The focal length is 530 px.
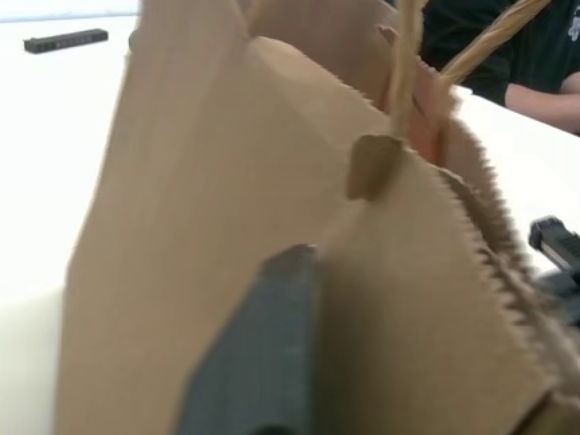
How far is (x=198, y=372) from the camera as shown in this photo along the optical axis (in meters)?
0.07

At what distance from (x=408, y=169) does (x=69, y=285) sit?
0.20 meters

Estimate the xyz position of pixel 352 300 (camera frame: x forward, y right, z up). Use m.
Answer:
(0.084, 0.010, -0.013)

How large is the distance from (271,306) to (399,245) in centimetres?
2.2

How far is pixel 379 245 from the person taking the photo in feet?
0.27

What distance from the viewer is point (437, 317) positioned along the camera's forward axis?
69 millimetres

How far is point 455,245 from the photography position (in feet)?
0.23

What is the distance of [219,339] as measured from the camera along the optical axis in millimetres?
69

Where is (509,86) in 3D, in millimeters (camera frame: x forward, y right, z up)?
(901, 380, 228)

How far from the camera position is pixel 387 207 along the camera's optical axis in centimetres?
8.4

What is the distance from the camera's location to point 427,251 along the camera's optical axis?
0.07 meters

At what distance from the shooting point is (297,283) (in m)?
0.07

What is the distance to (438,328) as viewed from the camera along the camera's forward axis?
0.223 feet

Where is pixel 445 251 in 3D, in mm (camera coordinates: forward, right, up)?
(71, 21, -5)
